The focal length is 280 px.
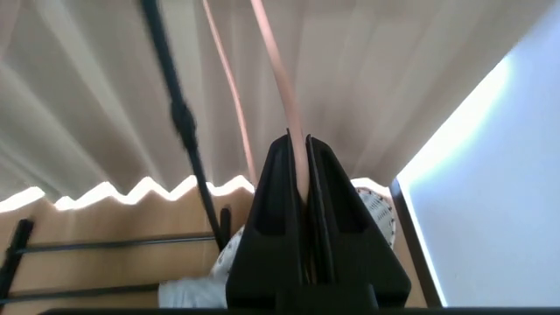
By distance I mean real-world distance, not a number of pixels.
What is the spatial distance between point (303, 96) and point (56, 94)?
2.000ft

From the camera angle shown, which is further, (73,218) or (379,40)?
(73,218)

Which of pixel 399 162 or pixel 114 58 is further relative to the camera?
pixel 399 162

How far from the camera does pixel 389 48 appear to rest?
703 millimetres

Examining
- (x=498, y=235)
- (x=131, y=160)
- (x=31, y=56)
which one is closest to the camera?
(x=31, y=56)

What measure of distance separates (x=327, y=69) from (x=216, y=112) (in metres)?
0.334

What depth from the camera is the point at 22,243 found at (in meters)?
0.976

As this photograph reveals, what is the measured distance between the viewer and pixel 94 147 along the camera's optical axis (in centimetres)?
85.5

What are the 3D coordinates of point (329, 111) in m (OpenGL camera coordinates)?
(0.161, 0.146, -0.894)

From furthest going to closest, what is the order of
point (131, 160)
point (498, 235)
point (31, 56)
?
point (131, 160), point (498, 235), point (31, 56)

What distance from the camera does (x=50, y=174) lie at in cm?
94.3

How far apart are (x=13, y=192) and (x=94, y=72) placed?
700 millimetres

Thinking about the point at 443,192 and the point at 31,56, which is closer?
the point at 31,56

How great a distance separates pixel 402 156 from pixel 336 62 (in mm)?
516

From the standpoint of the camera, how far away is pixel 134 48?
1.956 ft

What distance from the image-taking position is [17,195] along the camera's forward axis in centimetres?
100.9

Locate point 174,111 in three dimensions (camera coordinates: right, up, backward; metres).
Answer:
(-0.136, 0.061, -0.373)

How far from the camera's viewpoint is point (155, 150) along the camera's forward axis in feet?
3.095

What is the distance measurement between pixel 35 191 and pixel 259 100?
2.922 feet

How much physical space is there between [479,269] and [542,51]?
1.951 feet

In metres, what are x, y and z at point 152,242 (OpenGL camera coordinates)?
(-0.449, -0.304, -1.015)

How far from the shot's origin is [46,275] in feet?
3.081

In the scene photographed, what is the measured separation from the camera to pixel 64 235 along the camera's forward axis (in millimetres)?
1003
